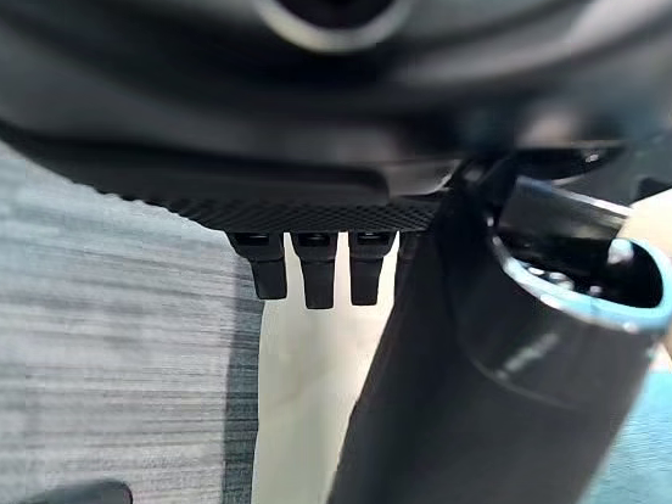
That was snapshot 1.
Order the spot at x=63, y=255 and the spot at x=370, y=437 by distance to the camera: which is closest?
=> The spot at x=370, y=437.
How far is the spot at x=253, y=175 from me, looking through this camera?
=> About 0.062 m.
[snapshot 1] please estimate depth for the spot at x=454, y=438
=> About 0.060 m.
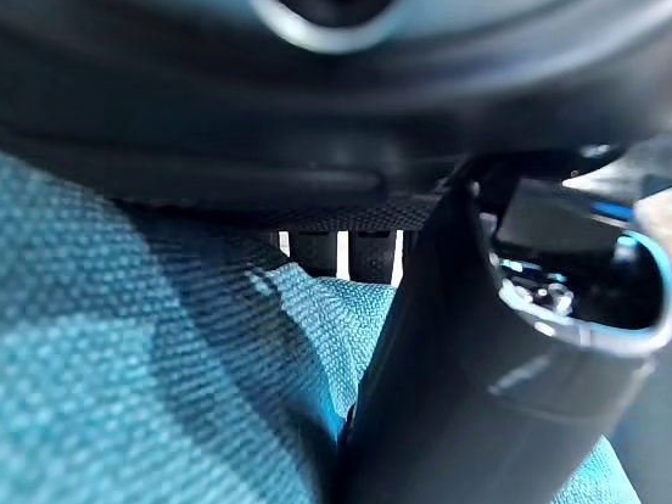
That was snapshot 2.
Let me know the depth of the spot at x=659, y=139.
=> About 0.059 m.
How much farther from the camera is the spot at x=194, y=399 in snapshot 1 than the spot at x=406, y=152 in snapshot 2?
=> 0.535 m.
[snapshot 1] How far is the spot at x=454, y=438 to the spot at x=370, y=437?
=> About 0.021 m.
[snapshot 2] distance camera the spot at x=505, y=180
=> About 0.060 m.
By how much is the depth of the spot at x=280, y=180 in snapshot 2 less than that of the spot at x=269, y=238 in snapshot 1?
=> 0.063 m.
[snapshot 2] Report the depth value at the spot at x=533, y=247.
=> About 0.060 m.
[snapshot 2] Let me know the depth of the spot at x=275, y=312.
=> About 0.074 m.
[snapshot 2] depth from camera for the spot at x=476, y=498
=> About 0.059 m.
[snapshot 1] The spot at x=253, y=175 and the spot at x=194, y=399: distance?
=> About 0.625 m.
